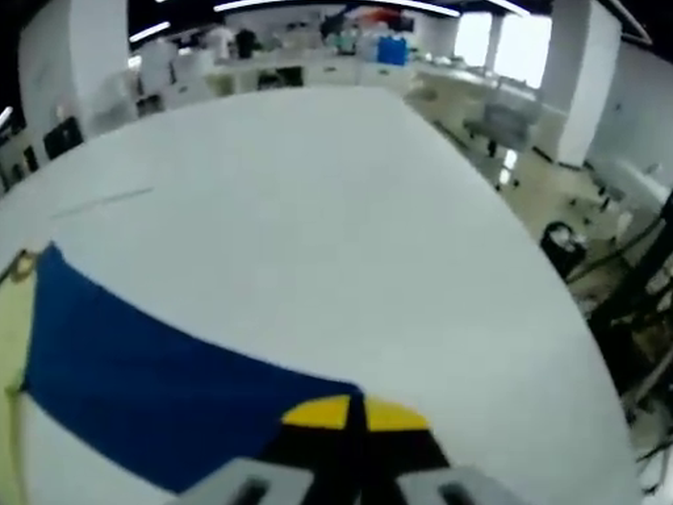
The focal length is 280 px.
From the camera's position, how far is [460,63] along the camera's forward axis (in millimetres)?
3914

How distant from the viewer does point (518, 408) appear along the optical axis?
0.122 metres

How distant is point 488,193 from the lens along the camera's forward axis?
11.86 inches

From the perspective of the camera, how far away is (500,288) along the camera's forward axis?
0.633 feet

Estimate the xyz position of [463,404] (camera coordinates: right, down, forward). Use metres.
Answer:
(0.073, 0.088, 0.130)

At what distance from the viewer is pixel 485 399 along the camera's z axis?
0.130 m

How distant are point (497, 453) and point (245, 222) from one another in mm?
269

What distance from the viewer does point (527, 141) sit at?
1644 millimetres

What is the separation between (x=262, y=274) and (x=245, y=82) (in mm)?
4115

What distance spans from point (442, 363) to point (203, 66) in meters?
2.514

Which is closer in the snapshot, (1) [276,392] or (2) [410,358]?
(1) [276,392]

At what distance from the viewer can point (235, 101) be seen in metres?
0.680

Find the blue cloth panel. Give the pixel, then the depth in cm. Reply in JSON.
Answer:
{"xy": [155, 375], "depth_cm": 12.7}

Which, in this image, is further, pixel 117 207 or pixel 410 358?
pixel 117 207

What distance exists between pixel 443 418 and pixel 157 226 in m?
0.309

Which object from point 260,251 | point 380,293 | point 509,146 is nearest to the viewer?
point 380,293

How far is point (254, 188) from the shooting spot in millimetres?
297

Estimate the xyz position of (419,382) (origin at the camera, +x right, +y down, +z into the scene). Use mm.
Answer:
(48, 75, 142)
